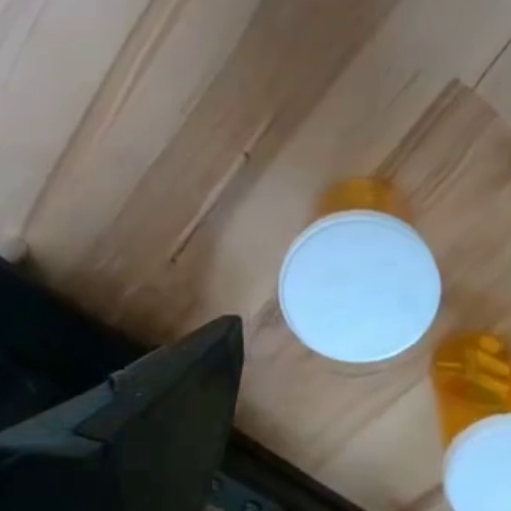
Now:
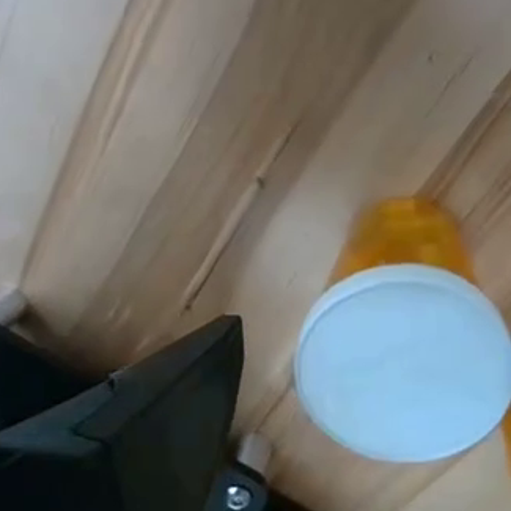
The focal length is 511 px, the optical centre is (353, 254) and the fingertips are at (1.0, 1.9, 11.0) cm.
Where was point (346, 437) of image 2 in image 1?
[312, 348]
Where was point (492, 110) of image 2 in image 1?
[434, 112]
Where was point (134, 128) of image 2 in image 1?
[146, 99]
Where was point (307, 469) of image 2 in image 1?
[267, 410]
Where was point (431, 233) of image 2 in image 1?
[381, 205]
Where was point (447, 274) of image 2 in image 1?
[398, 221]
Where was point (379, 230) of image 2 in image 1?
[340, 200]
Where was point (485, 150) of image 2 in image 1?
[427, 142]
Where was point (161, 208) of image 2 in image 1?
[159, 171]
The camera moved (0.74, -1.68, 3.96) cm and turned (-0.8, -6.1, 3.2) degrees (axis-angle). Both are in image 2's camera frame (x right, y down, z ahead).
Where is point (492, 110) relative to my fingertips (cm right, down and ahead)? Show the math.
Match in image 1: (434, 112)
Lens distortion: small
Corrected for the turn = (434, 112) rotated by (0.8, 6.1, -3.2) degrees = (483, 95)
Disparity in y = 95 - 110 = -15 px
Pixels from centre = 95 - 254 = -159 px
Depth = (focal length * move down - pixels from centre * move ahead) / disparity = (511 * (-1.68) - (-159) * 3.96) / (-15) = (-858.48 - (-629.64)) / (-15) = -228.84 / (-15) = 15.3 cm
Right of the camera = (x - centre x) * depth / focal length = (492 - 353) * 15.3 / 511 = 4.2 cm
Down from the camera = (y - centre y) * depth / focal length = (110 - 254) * 15.3 / 511 = -4.3 cm
From the fingertips = (right, down, depth) - fingertips = (4.2, -4.3, 15.3) - (1.0, 1.9, 11.0) = (3.2, -6.2, 4.3) cm
Between the fingers? no
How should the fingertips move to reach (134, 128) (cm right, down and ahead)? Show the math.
Match in image 1: (146, 99)
Lens distortion: small
Corrected for the turn = (146, 99) rotated by (0.8, 6.1, -3.2) degrees = (198, 107)
Disparity in x = 198 - 134 = 64 px
Pixels from centre = 198 - 353 = -155 px
Depth = (focal length * move right - pixels from centre * move ahead) / disparity = (511 * 0.74 - (-155) * 3.96) / 64 = (378.14 - (-613.8)) / 64 = 991.94 / 64 = 15.5 cm
Right of the camera = (x - centre x) * depth / focal length = (134 - 353) * 15.5 / 511 = -6.6 cm
Down from the camera = (y - centre y) * depth / focal length = (128 - 254) * 15.5 / 511 = -3.8 cm
From the fingertips = (right, down, depth) - fingertips = (-6.6, -3.8, 15.5) - (1.0, 1.9, 11.0) = (-7.6, -5.7, 4.5) cm
Between the fingers? no
